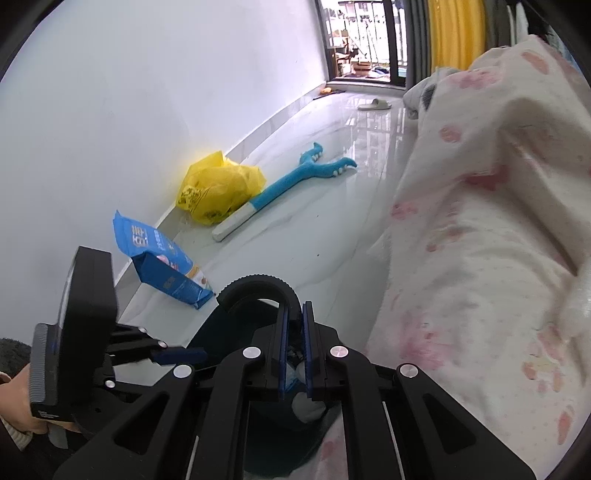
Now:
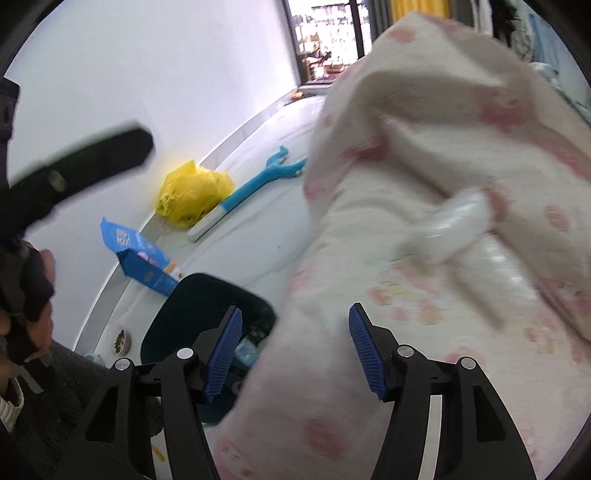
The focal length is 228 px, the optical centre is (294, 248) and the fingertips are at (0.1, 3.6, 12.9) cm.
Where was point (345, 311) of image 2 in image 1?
[506, 392]
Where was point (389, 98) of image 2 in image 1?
[524, 129]
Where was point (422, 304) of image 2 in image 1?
[554, 373]
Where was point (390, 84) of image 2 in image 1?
[531, 115]
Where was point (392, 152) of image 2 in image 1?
[510, 185]
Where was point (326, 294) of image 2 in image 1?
[487, 375]
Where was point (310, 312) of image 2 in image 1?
[474, 398]
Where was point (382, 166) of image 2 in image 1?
[497, 199]
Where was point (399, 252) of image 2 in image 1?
[542, 320]
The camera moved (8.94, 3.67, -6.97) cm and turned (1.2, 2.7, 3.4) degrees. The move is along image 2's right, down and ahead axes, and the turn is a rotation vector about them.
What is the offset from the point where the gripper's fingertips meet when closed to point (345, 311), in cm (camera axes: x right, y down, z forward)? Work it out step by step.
In image 1: (506, 392)
Lens distortion: too large to triangulate
Estimated depth ≈ 13.8 cm
Right of the camera = (x − centre x) × depth ÷ focal length = (345 − 294) × 13.8 ÷ 228 = 3.1 cm
Down from the camera = (y − centre y) × depth ÷ focal length = (311 − 248) × 13.8 ÷ 228 = 3.8 cm
From the fingertips = (right, down, depth) − fingertips = (3.1, 3.8, 13.8) − (0.1, 3.6, 12.9) = (3.0, 0.2, 0.9) cm
Would closing now pinch that exact spot? maybe
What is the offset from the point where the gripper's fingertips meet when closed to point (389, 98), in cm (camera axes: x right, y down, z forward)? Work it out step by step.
In image 1: (524, 129)
Lens distortion: too large to triangulate
Estimated depth ≈ 16.6 cm
Right of the camera ≈ 8.9 cm
Down from the camera ≈ -14.1 cm
From the fingertips = (right, down, depth) − fingertips = (8.9, -14.1, 16.6) − (0.1, 3.6, 12.9) = (8.8, -17.7, 3.7) cm
Would closing now pinch that exact spot? no
